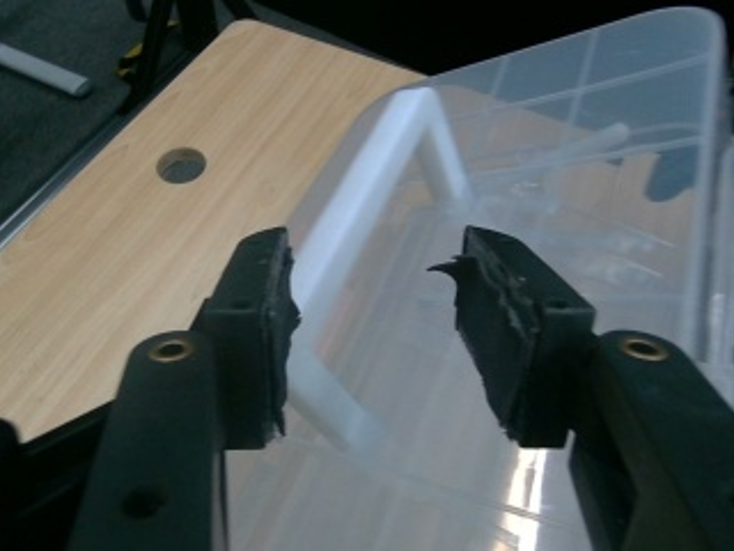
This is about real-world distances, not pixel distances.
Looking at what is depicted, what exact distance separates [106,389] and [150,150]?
25.5 centimetres

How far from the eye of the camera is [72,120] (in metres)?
1.399

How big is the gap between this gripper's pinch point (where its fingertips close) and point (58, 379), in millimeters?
367

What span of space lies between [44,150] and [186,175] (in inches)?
44.64

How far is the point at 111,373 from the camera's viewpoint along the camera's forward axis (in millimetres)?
380

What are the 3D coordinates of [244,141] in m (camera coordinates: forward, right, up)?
(0.520, -0.130, 0.142)

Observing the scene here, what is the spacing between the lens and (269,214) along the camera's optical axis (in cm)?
47.1

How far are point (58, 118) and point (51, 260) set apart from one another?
123.6 centimetres

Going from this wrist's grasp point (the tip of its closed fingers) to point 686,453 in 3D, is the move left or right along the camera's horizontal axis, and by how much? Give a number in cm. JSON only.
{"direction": "right", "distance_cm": 3.2}

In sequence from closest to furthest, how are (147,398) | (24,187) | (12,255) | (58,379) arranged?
1. (147,398)
2. (58,379)
3. (12,255)
4. (24,187)

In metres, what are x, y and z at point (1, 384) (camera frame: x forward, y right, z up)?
(0.368, -0.284, -0.085)

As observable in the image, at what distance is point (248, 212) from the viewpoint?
1.547 feet

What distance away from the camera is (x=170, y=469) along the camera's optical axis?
0.170ft

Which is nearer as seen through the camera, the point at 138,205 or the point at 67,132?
the point at 138,205

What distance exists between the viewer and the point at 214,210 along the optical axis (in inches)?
18.48

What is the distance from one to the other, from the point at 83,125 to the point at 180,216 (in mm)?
1195

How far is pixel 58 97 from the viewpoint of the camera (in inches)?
56.69

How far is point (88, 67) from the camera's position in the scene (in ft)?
4.992

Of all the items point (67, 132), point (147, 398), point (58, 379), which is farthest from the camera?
point (67, 132)

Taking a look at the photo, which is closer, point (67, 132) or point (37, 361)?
point (37, 361)

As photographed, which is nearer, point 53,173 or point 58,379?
point 58,379

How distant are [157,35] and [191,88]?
966mm

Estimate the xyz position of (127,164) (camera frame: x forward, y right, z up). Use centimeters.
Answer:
(49.1, -24.3, 11.3)

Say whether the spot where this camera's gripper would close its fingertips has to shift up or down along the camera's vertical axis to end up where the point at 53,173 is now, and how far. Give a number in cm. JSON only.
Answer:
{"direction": "up", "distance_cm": 27.9}

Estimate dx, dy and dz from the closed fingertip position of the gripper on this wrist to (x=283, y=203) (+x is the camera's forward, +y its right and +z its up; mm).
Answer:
(369, -85, 72)

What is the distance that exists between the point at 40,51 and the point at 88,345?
1.618 m

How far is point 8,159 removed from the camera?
51.47 inches
